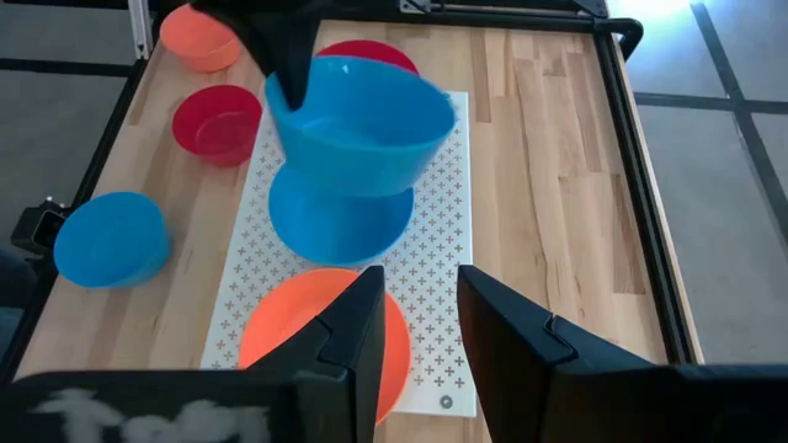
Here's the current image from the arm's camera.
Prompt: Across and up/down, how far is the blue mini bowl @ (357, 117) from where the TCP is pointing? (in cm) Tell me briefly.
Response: 3.8 cm left and 2.1 cm up, roughly.

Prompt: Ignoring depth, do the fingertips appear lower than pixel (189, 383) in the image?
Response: No.

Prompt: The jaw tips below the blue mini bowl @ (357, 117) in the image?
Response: Yes.

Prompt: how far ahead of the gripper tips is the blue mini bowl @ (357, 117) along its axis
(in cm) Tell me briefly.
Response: Close to 21.8 cm.

